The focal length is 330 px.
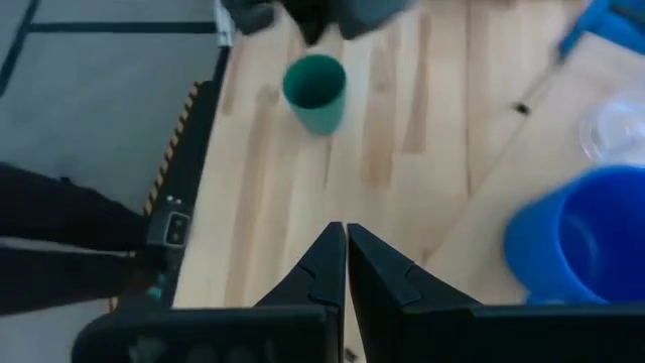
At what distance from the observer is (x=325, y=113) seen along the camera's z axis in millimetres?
388

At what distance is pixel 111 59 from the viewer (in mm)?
1598

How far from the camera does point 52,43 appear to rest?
1.678 meters

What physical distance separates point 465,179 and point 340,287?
0.414m

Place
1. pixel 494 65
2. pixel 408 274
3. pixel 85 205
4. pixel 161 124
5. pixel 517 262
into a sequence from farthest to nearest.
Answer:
pixel 161 124
pixel 85 205
pixel 494 65
pixel 517 262
pixel 408 274

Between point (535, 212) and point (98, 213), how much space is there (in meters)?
1.040

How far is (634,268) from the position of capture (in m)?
0.222

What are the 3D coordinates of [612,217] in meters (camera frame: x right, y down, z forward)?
(0.212, 0.027, 0.236)

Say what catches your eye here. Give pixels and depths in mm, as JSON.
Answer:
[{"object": "dark green cup", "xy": [314, 93], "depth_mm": 450}]

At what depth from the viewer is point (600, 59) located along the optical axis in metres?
0.304

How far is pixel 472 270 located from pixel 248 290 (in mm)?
278

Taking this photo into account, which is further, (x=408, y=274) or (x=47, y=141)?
(x=47, y=141)

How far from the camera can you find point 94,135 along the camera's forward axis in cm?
147.2

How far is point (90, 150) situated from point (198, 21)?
79.2 cm

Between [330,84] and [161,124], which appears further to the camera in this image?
[161,124]

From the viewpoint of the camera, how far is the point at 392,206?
43.4cm

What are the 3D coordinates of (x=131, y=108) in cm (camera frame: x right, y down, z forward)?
(-86.9, -33.2, 149.6)

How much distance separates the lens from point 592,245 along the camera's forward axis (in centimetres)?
25.6
